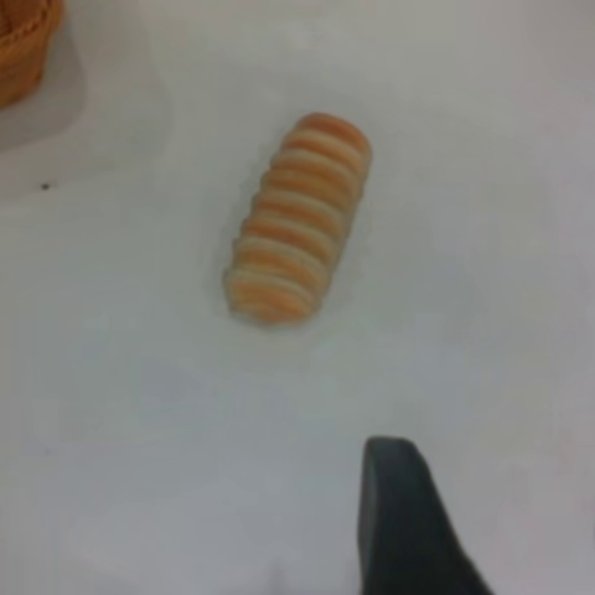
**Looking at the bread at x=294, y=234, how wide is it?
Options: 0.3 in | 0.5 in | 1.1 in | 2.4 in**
2.4 in

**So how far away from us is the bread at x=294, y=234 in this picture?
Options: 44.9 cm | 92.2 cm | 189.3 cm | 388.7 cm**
44.9 cm

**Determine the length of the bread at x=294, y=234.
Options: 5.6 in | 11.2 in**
5.6 in

